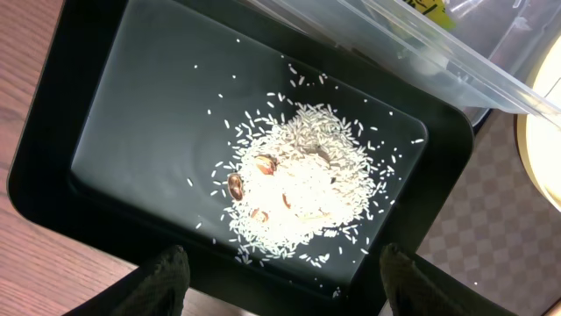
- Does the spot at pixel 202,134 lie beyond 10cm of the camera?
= yes
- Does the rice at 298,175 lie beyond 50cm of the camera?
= no
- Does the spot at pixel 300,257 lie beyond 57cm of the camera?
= no
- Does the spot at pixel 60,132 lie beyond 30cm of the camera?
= no
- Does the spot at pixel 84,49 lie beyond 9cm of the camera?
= yes
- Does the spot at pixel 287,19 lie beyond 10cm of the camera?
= yes
